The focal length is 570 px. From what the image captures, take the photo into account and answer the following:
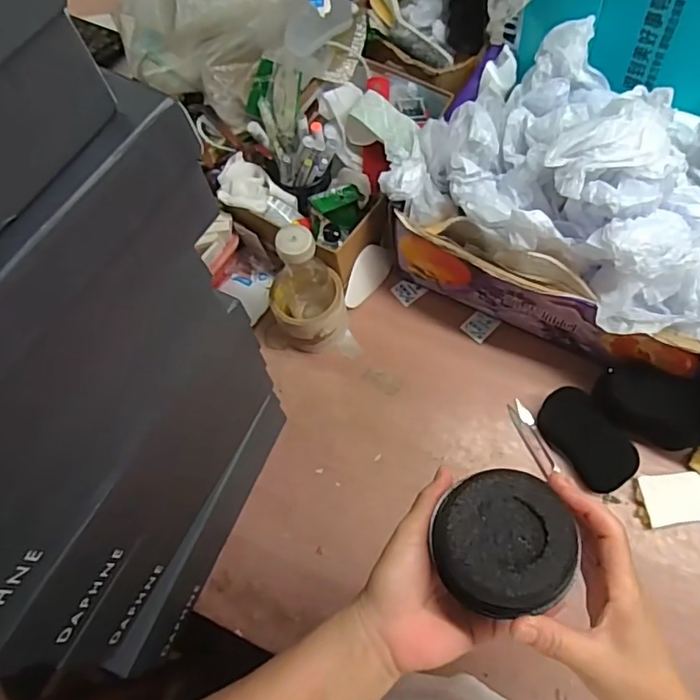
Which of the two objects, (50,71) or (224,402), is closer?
(50,71)

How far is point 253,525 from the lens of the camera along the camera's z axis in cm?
66.5

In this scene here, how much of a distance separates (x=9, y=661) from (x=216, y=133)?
2.098ft

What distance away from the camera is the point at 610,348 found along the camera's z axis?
0.637m

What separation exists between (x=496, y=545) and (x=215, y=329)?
0.259 m

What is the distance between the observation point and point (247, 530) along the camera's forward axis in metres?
0.666

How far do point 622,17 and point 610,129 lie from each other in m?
0.187

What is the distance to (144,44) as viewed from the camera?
2.629ft

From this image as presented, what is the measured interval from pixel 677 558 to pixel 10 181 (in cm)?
68.1

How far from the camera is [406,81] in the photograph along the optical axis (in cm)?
79.0

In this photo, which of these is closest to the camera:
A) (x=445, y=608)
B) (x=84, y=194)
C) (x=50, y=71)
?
(x=50, y=71)

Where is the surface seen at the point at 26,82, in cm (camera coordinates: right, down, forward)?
(-12.9, -10.8, 24.3)

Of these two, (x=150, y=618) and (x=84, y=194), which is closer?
(x=84, y=194)

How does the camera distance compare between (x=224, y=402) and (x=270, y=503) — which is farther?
(x=270, y=503)

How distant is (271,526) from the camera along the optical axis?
0.660m

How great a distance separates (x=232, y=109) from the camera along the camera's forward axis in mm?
779

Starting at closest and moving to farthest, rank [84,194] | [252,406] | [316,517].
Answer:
[84,194] → [252,406] → [316,517]

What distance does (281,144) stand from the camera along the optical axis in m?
0.735

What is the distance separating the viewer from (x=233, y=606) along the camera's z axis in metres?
0.628

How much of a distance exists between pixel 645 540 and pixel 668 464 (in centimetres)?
9.3

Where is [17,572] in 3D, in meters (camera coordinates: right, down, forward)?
(-0.203, 0.138, 0.371)

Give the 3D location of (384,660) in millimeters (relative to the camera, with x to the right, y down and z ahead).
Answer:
(24, 195, 354)

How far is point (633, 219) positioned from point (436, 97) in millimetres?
380
